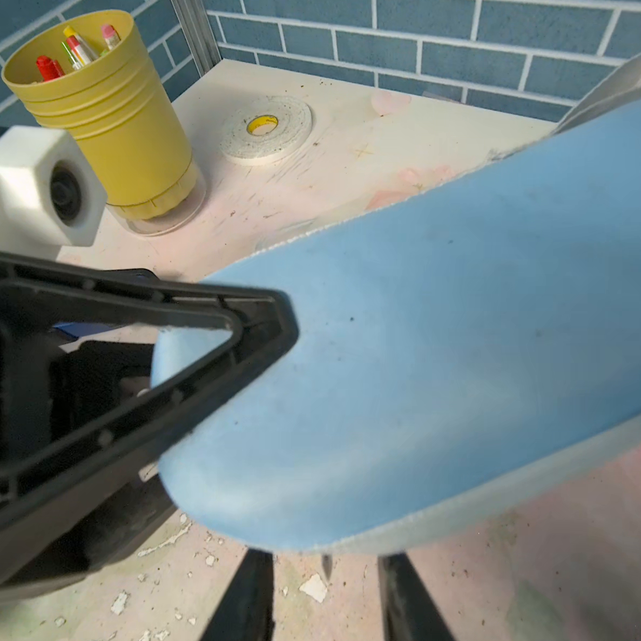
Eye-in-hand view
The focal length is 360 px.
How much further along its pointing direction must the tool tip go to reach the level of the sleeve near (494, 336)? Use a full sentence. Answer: The remaining forward travel before the fingers are even with the sleeve near (494, 336) is 0.019 m.
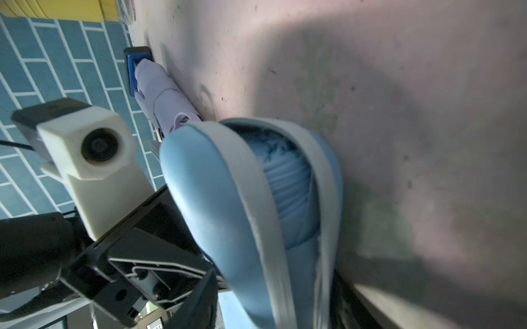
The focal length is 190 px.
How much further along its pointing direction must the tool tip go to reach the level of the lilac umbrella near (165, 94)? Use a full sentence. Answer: The remaining forward travel before the fingers are even with the lilac umbrella near (165, 94) is 0.140 m.
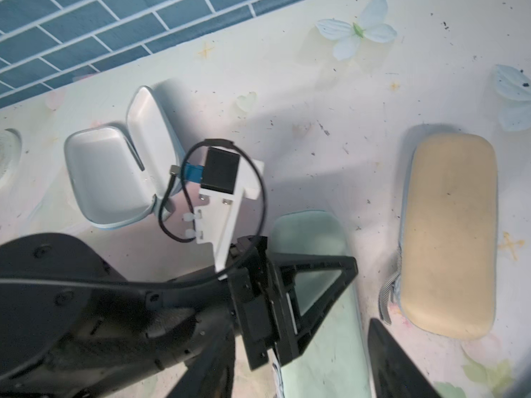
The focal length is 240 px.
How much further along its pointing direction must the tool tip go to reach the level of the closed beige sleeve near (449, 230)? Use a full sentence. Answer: The remaining forward travel before the fingers are even with the closed beige sleeve near (449, 230) is 0.117 m.
